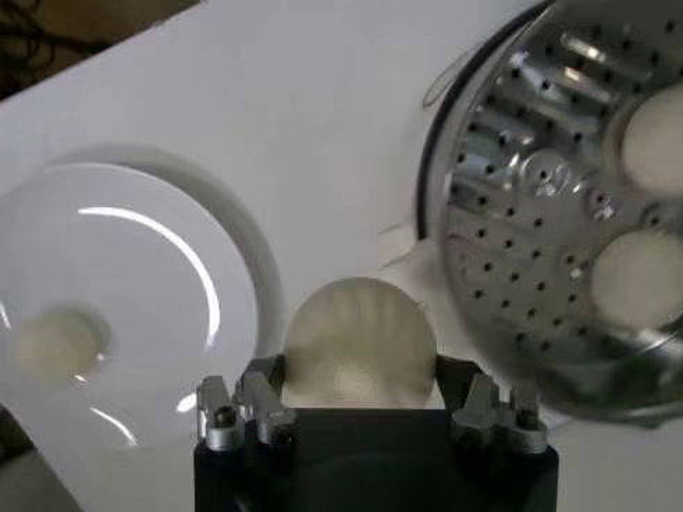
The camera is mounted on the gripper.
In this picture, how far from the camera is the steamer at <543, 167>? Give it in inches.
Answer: Roughly 13.6 in from the viewpoint.
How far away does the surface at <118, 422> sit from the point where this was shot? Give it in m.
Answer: I'd say 0.538 m.
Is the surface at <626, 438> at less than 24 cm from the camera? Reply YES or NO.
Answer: NO.
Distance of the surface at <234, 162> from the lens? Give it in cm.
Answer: The surface at <234, 162> sits about 46.9 cm away.
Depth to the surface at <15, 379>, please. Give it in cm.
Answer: 51.5 cm from the camera.
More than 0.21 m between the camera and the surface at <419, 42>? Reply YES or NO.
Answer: YES.
